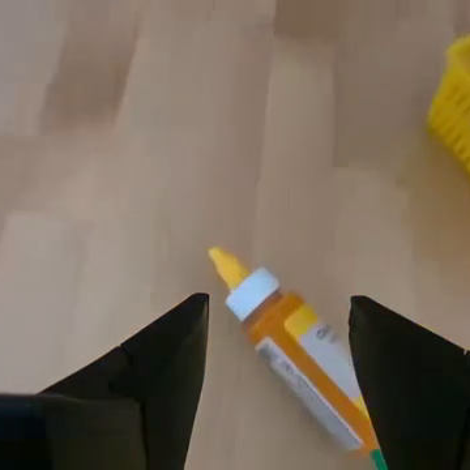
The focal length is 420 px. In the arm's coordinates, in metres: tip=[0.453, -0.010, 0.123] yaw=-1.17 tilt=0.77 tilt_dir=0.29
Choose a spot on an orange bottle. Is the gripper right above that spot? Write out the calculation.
Orange bottle: pixel (299, 359)
Where the gripper would land: (234, 370)
Error right in the image ≈ 0.027 m
Error up in the image ≈ 0.000 m
Image right, in the arm's axes = (cos(yaw), sin(yaw)) = (cos(-1.17), sin(-1.17)) = (0.390, -0.921)
Image up, in the arm's axes = (-sin(yaw), cos(yaw)) = (0.921, 0.390)
Move = error right * image right + error up * image up = 0.027 * (0.390, -0.921) + 0.000 * (0.921, 0.390) = (0.011, -0.025) m
Target = tip + move = (0.453, -0.010) + (0.011, -0.025) = (0.464, -0.035) m
Length of the move = sqrt(0.011^2 + (-0.025)^2) = 0.027 m
Lined up (within 0.02 m)? 0.027 >= 0.02, so no
